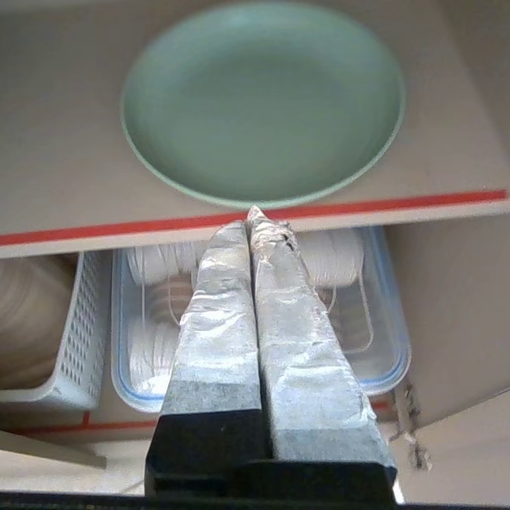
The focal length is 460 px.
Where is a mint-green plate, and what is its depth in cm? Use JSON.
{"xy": [264, 93], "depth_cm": 37.5}
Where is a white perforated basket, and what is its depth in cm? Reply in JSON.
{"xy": [69, 390], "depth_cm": 56.0}
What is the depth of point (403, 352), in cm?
45.3
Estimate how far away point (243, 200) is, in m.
0.302
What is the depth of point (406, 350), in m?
0.454
